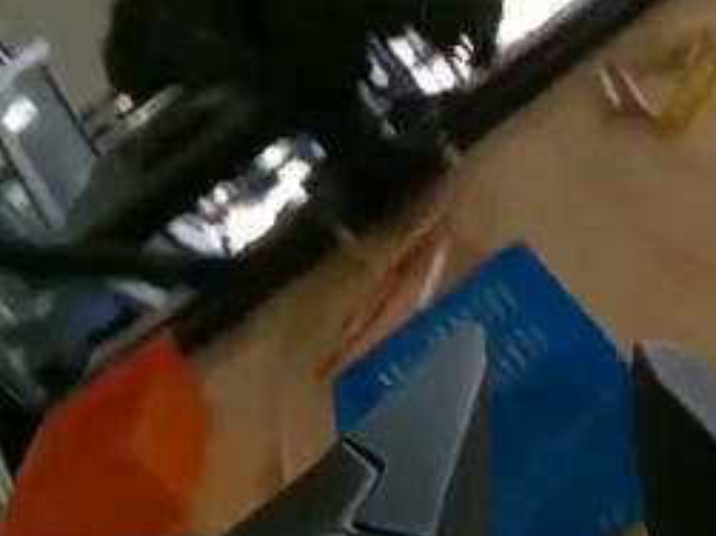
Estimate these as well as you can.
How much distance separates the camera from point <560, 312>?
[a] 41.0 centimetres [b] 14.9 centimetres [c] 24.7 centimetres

a

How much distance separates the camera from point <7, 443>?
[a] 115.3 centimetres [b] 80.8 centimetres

b

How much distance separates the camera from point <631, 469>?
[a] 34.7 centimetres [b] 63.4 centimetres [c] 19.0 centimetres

a

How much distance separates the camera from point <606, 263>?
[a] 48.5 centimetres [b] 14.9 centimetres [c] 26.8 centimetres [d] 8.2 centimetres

a

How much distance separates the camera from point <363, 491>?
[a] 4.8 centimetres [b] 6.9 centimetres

b

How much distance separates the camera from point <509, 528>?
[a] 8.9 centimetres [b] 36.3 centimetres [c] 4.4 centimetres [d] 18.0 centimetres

b

